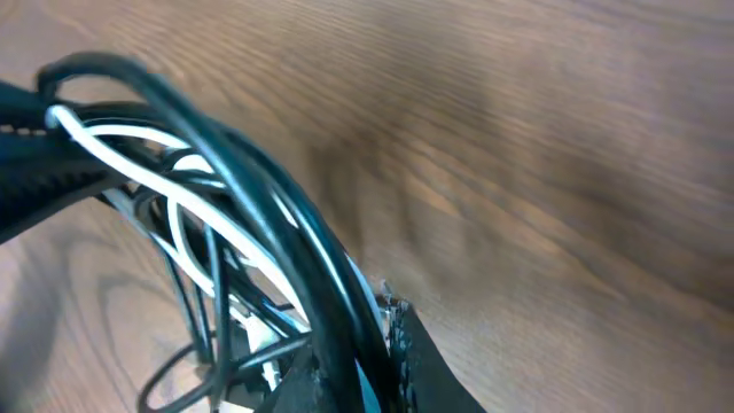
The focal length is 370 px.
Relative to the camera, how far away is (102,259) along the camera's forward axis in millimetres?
371

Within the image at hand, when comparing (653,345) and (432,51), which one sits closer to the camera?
(653,345)

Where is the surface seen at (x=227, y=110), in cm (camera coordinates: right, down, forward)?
(-14.1, -9.7, 38.5)

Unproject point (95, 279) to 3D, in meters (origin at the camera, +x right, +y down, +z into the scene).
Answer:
(-0.265, 0.074, 0.365)

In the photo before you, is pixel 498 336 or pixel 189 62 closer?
pixel 498 336

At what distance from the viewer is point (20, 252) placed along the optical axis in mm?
414

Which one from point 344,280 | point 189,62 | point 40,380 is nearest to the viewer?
point 344,280

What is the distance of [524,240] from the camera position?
253 mm

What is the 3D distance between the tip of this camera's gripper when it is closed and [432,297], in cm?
17.4

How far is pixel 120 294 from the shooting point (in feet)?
1.14

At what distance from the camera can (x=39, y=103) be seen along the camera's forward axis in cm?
13.2

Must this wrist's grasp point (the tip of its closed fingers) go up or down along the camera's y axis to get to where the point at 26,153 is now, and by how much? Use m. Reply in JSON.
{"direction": "up", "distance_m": 0.052}

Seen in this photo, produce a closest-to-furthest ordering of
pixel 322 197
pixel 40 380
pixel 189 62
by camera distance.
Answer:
pixel 322 197
pixel 40 380
pixel 189 62

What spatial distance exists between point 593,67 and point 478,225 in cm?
15.0

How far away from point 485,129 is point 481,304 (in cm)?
13.3

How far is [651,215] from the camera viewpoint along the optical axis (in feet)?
0.77

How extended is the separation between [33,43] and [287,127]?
1.696 ft

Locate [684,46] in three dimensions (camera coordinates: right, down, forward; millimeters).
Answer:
(228, -112, 262)

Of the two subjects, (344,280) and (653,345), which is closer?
(344,280)

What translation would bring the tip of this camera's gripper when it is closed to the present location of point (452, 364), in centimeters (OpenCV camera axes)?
(5.8, 6.9, 14.7)

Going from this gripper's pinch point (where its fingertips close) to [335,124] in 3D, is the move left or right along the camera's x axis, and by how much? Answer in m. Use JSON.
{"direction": "left", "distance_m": 0.025}

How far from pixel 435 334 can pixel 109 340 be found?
29.4 cm

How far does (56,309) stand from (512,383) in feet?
1.38

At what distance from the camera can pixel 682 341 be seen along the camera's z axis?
20.8 cm

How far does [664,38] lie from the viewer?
0.881 ft

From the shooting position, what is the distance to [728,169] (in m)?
0.23
